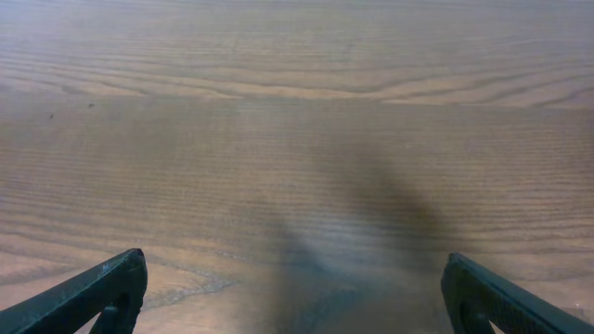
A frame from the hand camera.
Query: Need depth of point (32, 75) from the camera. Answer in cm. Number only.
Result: 34.4
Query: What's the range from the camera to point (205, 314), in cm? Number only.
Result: 18.7
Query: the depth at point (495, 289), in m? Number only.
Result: 0.072
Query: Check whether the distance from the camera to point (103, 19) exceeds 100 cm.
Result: Nope
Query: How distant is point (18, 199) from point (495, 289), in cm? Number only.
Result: 32.3
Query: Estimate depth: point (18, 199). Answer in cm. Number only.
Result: 24.3
